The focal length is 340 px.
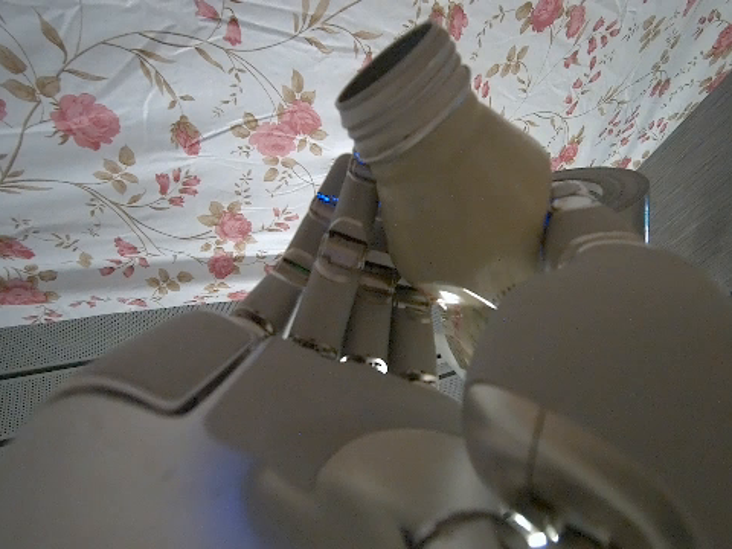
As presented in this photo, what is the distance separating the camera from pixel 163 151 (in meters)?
0.461

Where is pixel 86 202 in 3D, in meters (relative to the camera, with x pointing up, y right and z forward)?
(0.089, -0.376, 0.479)

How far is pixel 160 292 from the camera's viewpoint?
0.642m

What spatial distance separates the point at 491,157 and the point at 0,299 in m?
0.749

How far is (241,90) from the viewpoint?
436mm

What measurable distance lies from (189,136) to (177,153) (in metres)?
0.029

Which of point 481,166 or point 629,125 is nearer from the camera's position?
point 481,166

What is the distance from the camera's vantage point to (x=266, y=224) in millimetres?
600

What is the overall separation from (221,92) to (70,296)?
423 millimetres

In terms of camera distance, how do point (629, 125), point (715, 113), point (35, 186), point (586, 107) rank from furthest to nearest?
point (715, 113) → point (629, 125) → point (586, 107) → point (35, 186)

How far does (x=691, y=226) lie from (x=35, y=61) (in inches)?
85.91

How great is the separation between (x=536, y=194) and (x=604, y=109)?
78.6 cm

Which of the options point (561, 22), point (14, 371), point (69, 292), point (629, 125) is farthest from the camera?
point (14, 371)

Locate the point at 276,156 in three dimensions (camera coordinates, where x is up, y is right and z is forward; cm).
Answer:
(16.1, -13.1, 51.6)

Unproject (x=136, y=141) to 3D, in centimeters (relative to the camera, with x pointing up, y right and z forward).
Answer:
(15.3, -28.5, 44.2)

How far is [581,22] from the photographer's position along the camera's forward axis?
20.33 inches

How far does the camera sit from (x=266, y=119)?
47.3 centimetres

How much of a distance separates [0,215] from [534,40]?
0.767 metres

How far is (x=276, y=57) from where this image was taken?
0.421 metres

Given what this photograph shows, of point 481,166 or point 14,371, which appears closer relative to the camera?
point 481,166

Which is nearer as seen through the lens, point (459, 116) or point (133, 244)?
point (459, 116)

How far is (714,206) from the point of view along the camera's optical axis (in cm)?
144.6

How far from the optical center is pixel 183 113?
1.429ft
